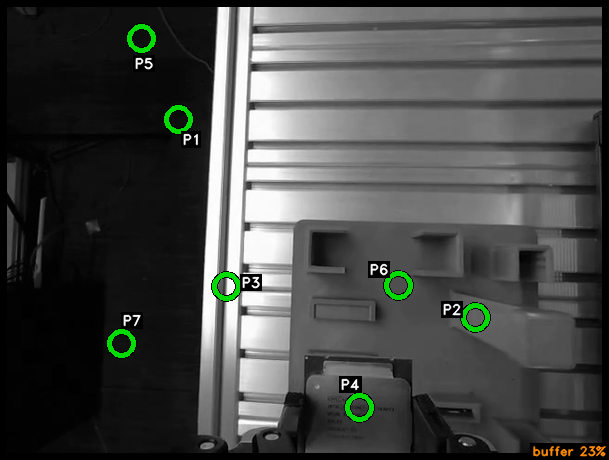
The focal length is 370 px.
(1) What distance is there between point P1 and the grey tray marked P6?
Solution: Somewhere around 112 centimeters.
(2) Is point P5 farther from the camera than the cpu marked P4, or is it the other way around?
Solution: I'd go with point P5.
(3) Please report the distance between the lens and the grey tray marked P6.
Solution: 33 centimeters, roughly.
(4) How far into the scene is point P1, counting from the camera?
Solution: About 123 centimeters from the camera.
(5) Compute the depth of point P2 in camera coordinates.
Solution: Roughly 27 centimeters.
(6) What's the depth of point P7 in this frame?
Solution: Approximately 119 centimeters.
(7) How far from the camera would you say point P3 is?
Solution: That's 35 centimeters.
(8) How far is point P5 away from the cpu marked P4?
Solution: Estimated: 147 centimeters.
